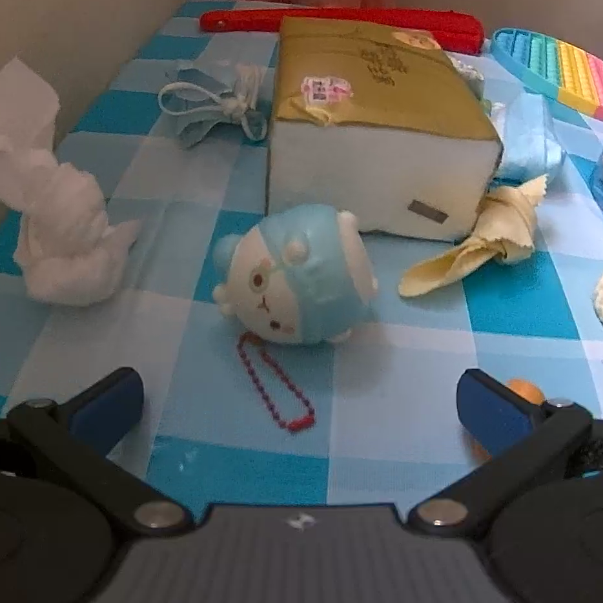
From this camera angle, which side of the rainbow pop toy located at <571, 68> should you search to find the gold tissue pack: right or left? left
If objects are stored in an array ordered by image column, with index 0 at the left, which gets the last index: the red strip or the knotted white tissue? the red strip
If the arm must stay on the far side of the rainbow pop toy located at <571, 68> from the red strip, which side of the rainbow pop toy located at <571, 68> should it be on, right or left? right
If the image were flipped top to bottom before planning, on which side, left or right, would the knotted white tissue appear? left
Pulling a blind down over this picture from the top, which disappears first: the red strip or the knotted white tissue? the red strip
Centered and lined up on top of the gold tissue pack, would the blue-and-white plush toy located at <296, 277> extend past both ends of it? no
